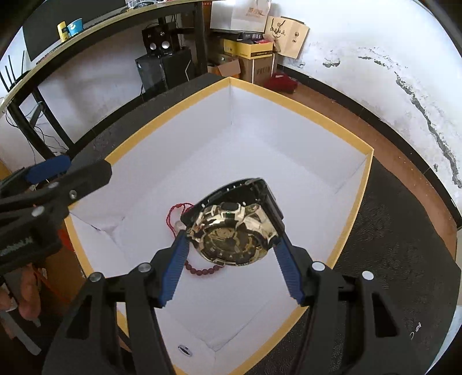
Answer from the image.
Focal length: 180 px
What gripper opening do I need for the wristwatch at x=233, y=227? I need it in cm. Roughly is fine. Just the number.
5
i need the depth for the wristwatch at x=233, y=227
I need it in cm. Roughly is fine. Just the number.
9
